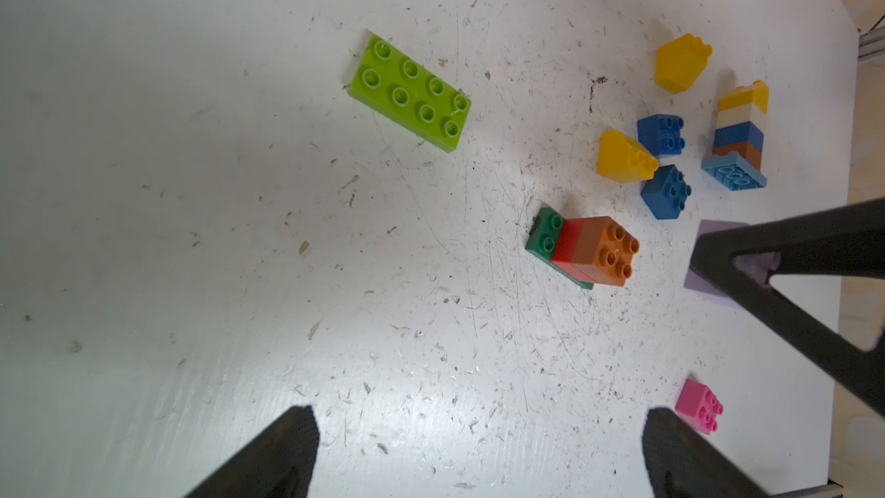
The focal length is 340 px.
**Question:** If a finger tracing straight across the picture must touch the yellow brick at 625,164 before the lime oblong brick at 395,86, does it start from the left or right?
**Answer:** right

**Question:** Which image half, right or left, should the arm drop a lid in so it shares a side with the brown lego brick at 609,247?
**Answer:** right

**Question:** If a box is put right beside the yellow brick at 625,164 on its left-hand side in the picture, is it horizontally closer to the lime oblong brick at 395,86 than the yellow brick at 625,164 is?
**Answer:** yes

